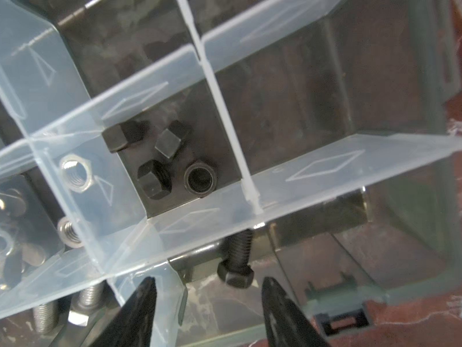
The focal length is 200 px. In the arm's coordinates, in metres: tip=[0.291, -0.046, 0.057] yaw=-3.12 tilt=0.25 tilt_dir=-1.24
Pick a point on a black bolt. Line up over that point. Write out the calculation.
Black bolt: at (235, 261)
Where the gripper would land: (214, 232)
Gap right in the image ≈ 0.014 m
Gap up in the image ≈ -0.007 m
Image right, in the arm's axes = (cos(yaw), sin(yaw)) = (cos(-3.12), sin(-3.12)) = (-1.000, -0.022)
Image up, in the arm's axes = (-sin(yaw), cos(yaw)) = (0.022, -1.000)
Move = gap right × image right + gap up × image up = 0.014 × (-1.000, -0.022) + (-0.007) × (0.022, -1.000) = (-0.014, 0.007) m
Target = tip + move = (0.291, -0.046) + (-0.014, 0.007) = (0.277, -0.039) m
Distance to move = √((-0.014)² + 0.007²) = 0.016 m
Lined up already (within 0.02 m)? 0.016 < 0.02, so yes
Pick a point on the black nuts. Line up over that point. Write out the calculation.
Black nuts: at (169, 143)
Where the gripper would land: (214, 232)
Gap right in the image ≈ -0.025 m
Gap up in the image ≈ 0.063 m
Image right, in the arm's axes = (cos(yaw), sin(yaw)) = (cos(-3.12), sin(-3.12)) = (-1.000, -0.022)
Image up, in the arm's axes = (-sin(yaw), cos(yaw)) = (0.022, -1.000)
Move = gap right × image right + gap up × image up = -0.025 × (-1.000, -0.022) + 0.063 × (0.022, -1.000) = (0.026, -0.062) m
Target = tip + move = (0.291, -0.046) + (0.026, -0.062) = (0.317, -0.108) m
Distance to move = √(0.026² + (-0.062)²) = 0.067 m
Lined up already (within 0.02 m)? 0.067 ≥ 0.02, so no
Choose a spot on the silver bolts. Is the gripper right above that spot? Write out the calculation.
Silver bolts: at (86, 303)
Where the gripper would land: (214, 232)
Gap right in the image ≈ -0.092 m
Gap up in the image ≈ -0.048 m
Image right, in the arm's axes = (cos(yaw), sin(yaw)) = (cos(-3.12), sin(-3.12)) = (-1.000, -0.022)
Image up, in the arm's axes = (-sin(yaw), cos(yaw)) = (0.022, -1.000)
Move = gap right × image right + gap up × image up = -0.092 × (-1.000, -0.022) + (-0.048) × (0.022, -1.000) = (0.091, 0.050) m
Target = tip + move = (0.291, -0.046) + (0.091, 0.050) = (0.382, 0.004) m
Distance to move = √(0.091² + 0.050²) = 0.104 m
Lined up (within 0.02 m)? 0.104 ≥ 0.02, so no
